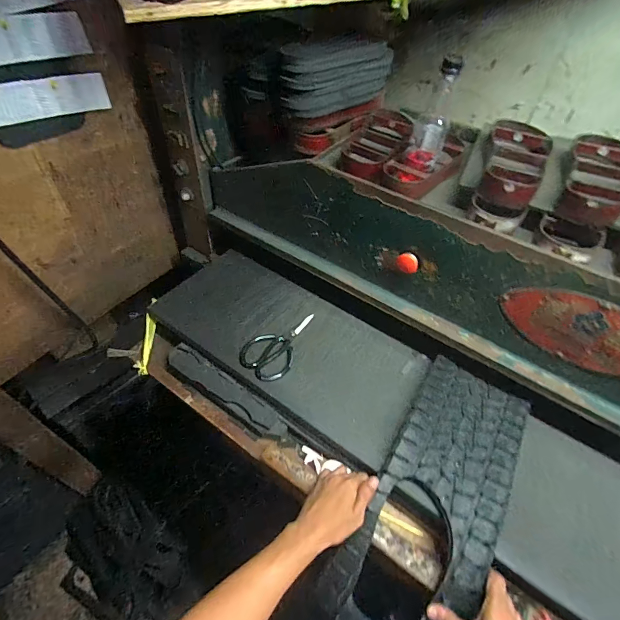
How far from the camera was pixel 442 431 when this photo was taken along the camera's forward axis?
0.609 meters

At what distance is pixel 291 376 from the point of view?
691 millimetres

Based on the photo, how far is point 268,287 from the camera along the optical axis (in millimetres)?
847

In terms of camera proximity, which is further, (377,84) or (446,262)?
(377,84)

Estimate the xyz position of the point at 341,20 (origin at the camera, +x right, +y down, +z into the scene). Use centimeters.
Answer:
(5.2, -47.5, 57.8)

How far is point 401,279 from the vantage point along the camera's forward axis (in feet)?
2.244

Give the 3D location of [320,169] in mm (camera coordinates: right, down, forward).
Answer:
(20, -259, 649)

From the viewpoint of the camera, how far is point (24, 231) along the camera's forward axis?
0.727 metres

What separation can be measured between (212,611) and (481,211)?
0.637 m

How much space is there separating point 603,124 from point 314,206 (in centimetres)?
132.7

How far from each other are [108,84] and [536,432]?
104.4 centimetres

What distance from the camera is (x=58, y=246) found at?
2.617 ft

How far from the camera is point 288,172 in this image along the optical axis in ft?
2.271

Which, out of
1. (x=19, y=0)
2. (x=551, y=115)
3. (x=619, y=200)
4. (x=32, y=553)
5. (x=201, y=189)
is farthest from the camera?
(x=551, y=115)

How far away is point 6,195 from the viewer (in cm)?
67.0

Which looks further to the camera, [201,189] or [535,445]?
[201,189]

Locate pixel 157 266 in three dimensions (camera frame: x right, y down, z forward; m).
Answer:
(-0.469, -0.133, 1.080)

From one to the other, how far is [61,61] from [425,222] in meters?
0.703

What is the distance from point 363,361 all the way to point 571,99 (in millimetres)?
1351

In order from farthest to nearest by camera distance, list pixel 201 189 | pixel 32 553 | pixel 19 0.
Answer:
pixel 32 553, pixel 201 189, pixel 19 0

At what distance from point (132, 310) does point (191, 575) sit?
37.48 inches

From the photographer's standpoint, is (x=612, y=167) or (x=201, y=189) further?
(x=201, y=189)

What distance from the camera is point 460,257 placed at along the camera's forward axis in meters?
0.592
